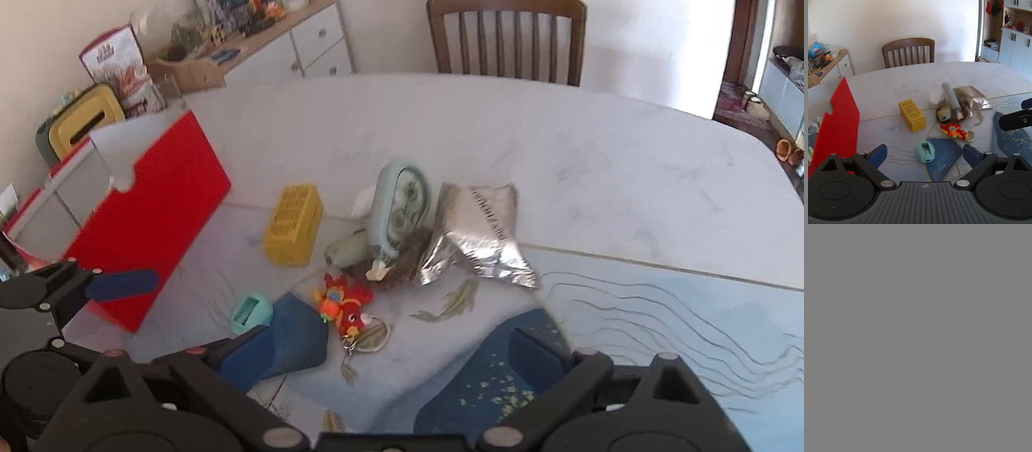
[INFO] camera depth of the table @ (961, 72): 18.0 in
[INFO] camera depth of the spot at pixel (979, 29): 91.4 in
[INFO] camera depth of the spot at pixel (817, 141): 4.4 in
[INFO] camera depth of the spot at pixel (1014, 55): 66.3 in
